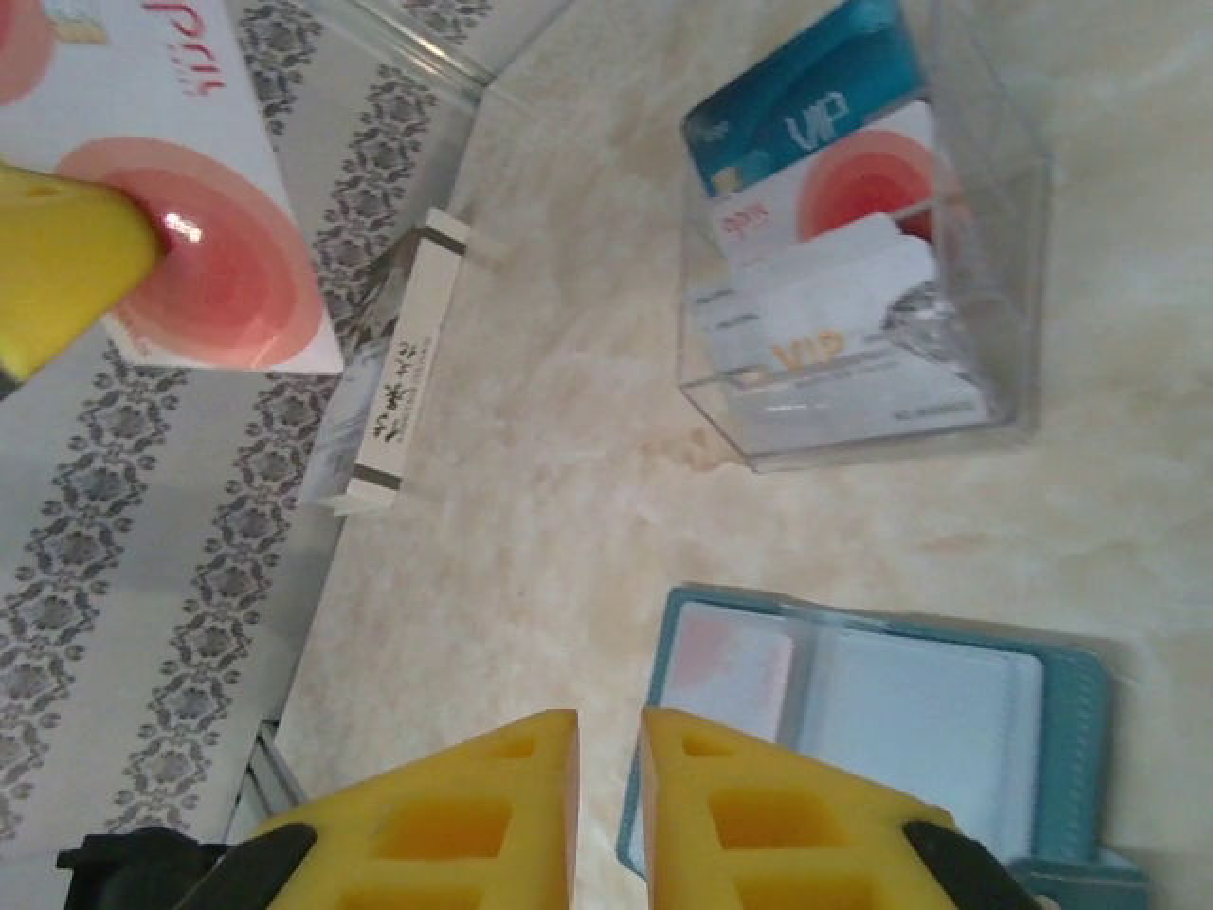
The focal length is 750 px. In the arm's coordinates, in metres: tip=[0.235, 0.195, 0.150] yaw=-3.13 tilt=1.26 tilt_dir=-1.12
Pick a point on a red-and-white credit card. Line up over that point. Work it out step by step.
Red-and-white credit card: pixel (211, 190)
Spot straight below the gripper: (1092, 826)
Offset right in the picture: about -0.038 m
Offset up in the picture: about 0.098 m
Picture right, in the arm's axes = (cos(yaw), sin(yaw)) = (cos(-3.13), sin(-3.13)) = (-1.000, -0.012)
Picture up, in the arm's axes = (-sin(yaw), cos(yaw)) = (0.012, -1.000)
Move = offset right * picture right + offset up * picture up = -0.038 * (-1.000, -0.012) + 0.098 * (0.012, -1.000) = (0.039, -0.098) m
Target = tip + move = (0.235, 0.195) + (0.039, -0.098) = (0.274, 0.097) m
Length of the move = sqrt(0.039^2 + (-0.098)^2) = 0.105 m
Lined up before moving (within 0.02 m)? 0.105 >= 0.02, so no
